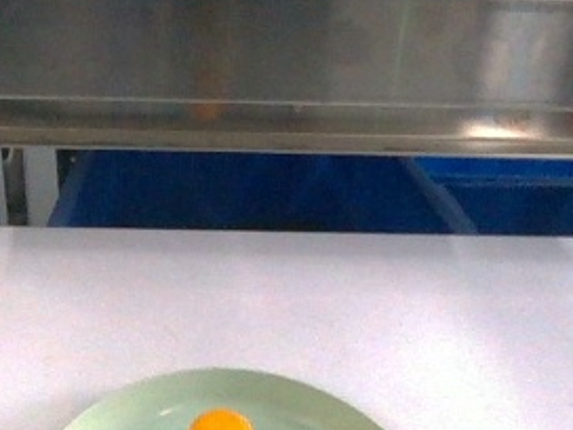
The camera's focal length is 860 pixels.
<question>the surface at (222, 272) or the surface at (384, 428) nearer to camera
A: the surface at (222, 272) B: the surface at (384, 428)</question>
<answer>B</answer>
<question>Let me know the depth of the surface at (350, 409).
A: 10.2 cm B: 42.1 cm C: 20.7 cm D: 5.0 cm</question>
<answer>B</answer>
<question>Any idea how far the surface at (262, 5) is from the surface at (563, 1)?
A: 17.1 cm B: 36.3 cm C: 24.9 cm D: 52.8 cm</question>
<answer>A</answer>
